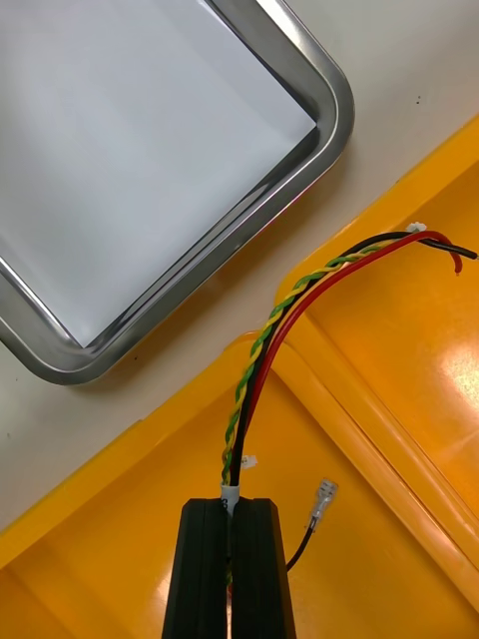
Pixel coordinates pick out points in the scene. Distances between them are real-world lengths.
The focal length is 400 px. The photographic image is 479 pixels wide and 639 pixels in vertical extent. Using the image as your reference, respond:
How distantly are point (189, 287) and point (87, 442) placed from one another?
14.8 centimetres

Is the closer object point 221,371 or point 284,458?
point 221,371

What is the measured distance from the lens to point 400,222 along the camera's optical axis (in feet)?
0.629

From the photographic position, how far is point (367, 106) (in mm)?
247

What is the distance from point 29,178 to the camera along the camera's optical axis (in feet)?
0.856

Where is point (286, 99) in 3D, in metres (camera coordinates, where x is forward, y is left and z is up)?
(0.243, -0.035, 0.137)

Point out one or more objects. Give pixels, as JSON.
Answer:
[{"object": "cable", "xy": [261, 349]}]

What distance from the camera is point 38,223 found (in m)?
0.265

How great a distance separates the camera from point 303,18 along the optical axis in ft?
0.794

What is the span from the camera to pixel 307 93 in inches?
9.18

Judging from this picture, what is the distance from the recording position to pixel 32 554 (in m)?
0.299

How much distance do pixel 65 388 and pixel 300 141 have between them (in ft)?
0.767

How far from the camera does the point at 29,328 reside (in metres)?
0.255

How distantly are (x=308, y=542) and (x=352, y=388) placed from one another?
6.02 inches

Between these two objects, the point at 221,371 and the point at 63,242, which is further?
the point at 63,242

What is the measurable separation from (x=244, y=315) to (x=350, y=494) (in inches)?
5.92

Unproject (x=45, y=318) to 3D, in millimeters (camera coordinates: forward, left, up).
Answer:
(268, 127, 1)

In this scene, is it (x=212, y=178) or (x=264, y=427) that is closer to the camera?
(x=212, y=178)
